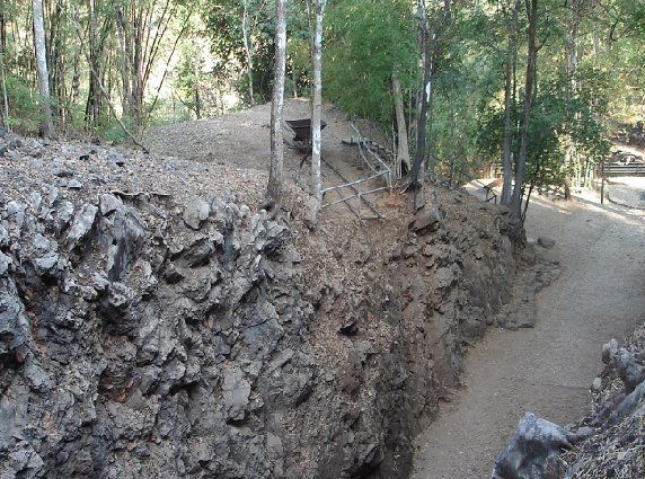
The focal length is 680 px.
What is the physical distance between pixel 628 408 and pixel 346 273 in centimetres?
664

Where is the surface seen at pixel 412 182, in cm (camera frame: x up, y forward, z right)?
(133, 1584, 208)

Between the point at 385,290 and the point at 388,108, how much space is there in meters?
5.25

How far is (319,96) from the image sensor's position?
40.6ft

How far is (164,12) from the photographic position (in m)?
15.5

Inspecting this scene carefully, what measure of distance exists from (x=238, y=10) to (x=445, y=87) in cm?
927

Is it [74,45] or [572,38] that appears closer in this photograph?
[74,45]

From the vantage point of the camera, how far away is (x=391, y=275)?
1441cm

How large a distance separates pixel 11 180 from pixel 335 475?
599 cm

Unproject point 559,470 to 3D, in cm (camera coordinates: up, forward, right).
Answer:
(-206, 609, 212)

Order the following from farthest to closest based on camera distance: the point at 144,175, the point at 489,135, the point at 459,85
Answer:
the point at 489,135, the point at 459,85, the point at 144,175

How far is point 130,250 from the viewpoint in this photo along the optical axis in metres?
8.46

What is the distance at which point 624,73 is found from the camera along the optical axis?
2507 cm

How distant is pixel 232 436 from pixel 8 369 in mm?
3073

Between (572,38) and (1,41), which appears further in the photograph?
(572,38)

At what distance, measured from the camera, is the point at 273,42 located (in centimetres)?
2334

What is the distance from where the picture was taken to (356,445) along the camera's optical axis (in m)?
10.6

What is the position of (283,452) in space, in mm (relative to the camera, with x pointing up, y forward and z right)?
(-2929, 9402, -534)

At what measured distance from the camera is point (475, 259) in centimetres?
1725

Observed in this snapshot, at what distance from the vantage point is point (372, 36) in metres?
15.0

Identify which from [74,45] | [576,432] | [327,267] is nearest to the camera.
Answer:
[576,432]

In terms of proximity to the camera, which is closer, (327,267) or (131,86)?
(327,267)

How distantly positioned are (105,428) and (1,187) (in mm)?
2950
